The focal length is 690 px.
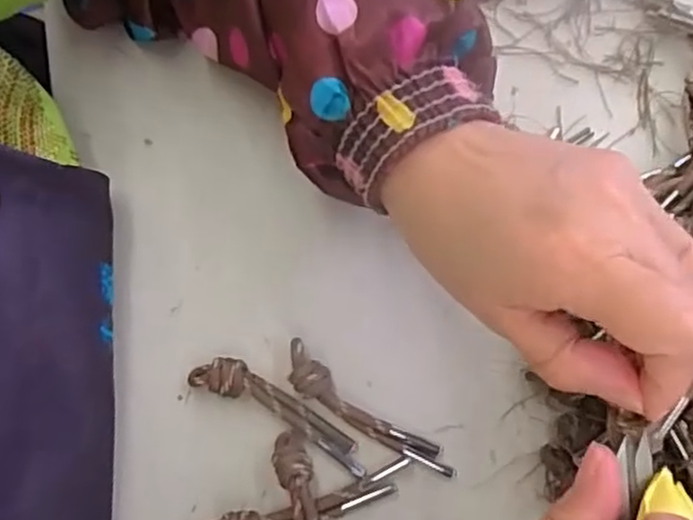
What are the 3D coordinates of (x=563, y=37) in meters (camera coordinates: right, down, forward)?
(0.113, -0.116, 0.361)

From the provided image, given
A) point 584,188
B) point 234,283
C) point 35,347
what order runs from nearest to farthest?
point 584,188 → point 35,347 → point 234,283

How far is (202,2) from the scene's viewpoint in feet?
1.009

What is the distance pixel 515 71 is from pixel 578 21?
43 millimetres

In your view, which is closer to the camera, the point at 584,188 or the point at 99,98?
the point at 584,188

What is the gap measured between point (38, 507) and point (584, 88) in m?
0.311

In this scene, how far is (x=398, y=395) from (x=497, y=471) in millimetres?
53

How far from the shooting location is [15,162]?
10.07 inches

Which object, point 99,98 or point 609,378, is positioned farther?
point 99,98

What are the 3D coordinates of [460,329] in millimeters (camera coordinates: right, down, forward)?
(53, 32, 321)

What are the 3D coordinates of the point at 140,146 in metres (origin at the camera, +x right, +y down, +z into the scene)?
(-0.103, -0.057, 0.345)

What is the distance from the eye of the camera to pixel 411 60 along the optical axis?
0.830ft

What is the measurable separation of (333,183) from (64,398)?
5.38 inches

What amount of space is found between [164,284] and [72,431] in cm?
8.3

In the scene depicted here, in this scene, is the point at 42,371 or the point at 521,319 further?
the point at 42,371

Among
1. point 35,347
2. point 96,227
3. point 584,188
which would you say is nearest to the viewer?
point 584,188

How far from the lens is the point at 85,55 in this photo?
0.355 meters

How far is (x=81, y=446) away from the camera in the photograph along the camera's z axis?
27.3 cm

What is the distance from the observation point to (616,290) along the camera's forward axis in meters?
0.195

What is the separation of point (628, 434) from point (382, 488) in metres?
0.114

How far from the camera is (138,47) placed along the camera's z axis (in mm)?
357

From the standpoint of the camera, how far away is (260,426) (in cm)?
30.7

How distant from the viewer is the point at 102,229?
0.297 meters
